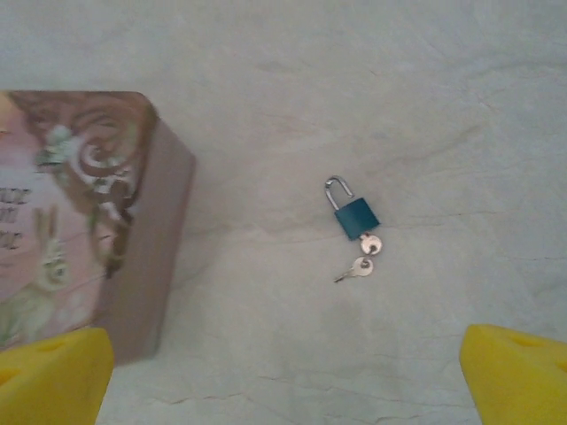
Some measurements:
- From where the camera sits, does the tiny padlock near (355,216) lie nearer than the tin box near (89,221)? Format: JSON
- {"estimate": false}
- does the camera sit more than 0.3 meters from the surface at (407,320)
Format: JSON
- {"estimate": false}
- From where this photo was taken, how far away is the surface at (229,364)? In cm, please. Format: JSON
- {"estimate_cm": 25}
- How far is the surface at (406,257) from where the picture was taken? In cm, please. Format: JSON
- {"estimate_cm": 25}
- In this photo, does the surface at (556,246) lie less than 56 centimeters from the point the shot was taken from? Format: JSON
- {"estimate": true}
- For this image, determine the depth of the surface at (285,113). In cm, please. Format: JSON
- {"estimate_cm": 30}
